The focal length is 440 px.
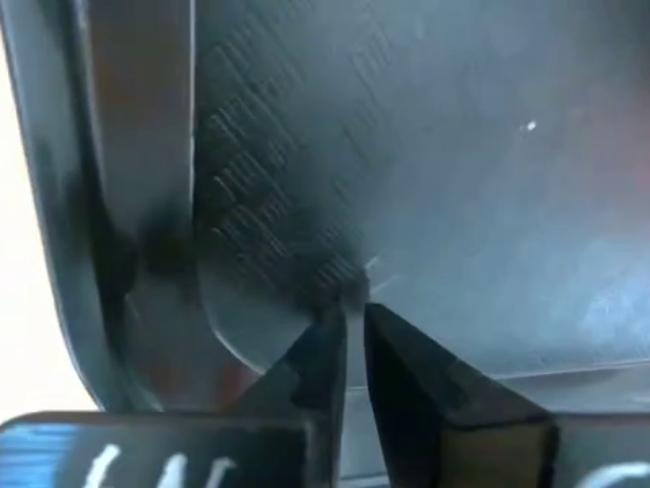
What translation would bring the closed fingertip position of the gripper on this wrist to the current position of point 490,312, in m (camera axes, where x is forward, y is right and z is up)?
(0.011, 0.038, 0.000)

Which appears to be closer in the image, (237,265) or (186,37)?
(186,37)

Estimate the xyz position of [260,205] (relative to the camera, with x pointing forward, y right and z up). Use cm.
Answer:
(9.4, -1.4, 0.8)

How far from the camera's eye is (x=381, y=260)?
0.106 metres

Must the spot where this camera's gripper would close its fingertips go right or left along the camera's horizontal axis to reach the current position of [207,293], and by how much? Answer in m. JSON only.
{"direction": "left", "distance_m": 0.034}

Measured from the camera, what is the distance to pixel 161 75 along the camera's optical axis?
0.076 m

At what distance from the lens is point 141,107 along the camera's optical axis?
78mm

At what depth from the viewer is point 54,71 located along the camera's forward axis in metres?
0.071

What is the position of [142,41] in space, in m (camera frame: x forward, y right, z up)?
(0.073, -0.031, 0.034)

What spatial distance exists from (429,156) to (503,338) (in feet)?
0.201

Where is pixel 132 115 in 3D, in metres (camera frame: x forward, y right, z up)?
(0.078, -0.035, 0.023)

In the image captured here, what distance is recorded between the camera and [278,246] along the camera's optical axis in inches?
3.90

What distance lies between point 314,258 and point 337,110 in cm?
3.4

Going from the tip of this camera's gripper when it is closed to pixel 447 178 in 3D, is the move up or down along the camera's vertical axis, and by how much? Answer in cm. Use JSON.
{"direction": "up", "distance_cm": 3.4}

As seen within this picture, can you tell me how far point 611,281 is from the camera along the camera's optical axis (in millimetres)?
124

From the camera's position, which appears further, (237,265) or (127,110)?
(237,265)

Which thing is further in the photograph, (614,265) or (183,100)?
(614,265)

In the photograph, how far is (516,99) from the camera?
0.094 metres

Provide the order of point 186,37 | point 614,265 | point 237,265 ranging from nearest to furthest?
point 186,37 < point 237,265 < point 614,265

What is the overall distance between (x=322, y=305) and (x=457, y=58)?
62 millimetres

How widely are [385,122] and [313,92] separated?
0.054ft

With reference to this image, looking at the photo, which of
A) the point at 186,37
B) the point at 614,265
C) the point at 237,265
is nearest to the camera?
the point at 186,37

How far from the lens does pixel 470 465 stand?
5.0 centimetres

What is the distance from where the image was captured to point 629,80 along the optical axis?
9.7cm

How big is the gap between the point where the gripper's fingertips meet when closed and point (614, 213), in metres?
0.072

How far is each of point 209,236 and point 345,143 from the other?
1.39 inches
